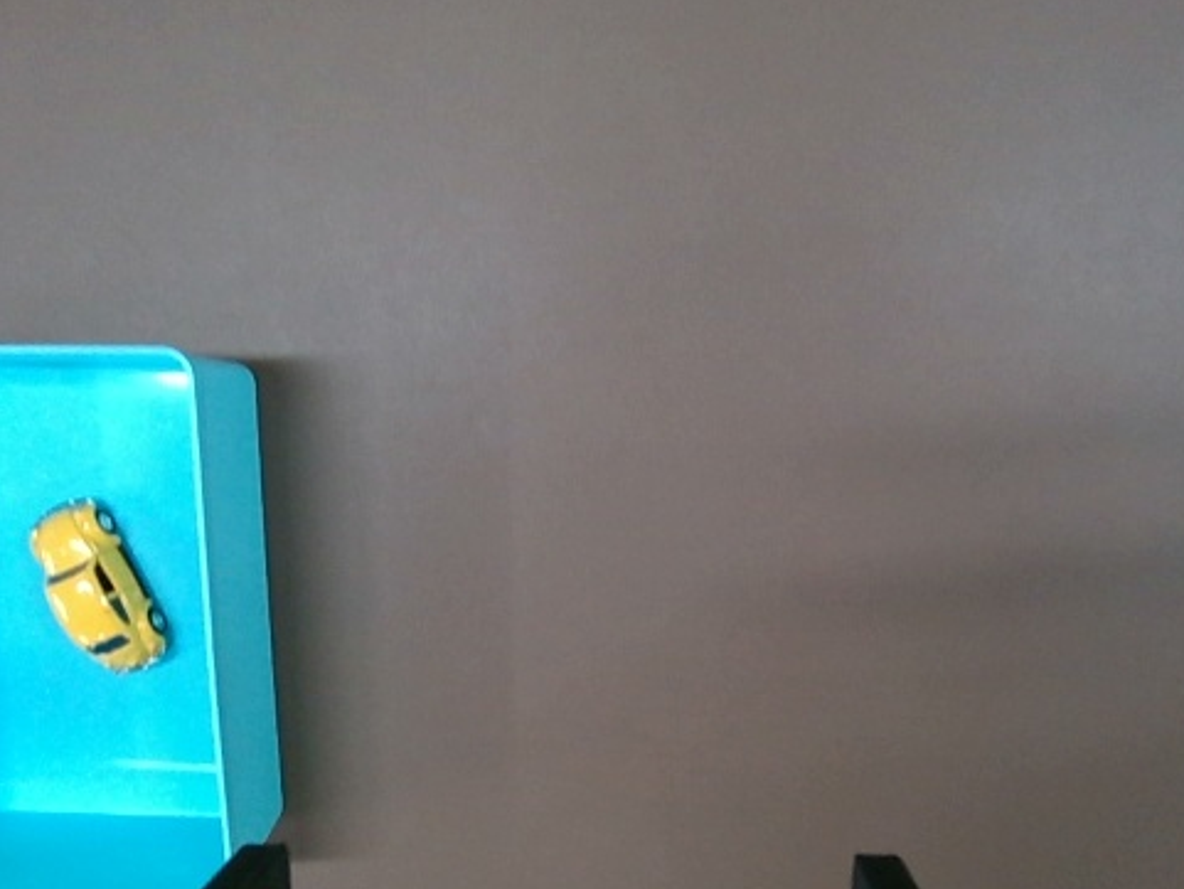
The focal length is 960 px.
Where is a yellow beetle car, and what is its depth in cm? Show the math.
Position in the image: (97, 597)
Edges: (54, 509), (136, 669)
Apparent size = sqrt((136 - 54)^2 + (669 - 509)^2) = 180 px
Real size ≈ 11.1 cm
Distance from the camera = focal length * real size / apparent size = 960 * 11.1 / 180 = 59.2 cm
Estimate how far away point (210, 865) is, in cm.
59.1
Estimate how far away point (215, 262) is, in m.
0.572
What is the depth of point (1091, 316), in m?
0.569
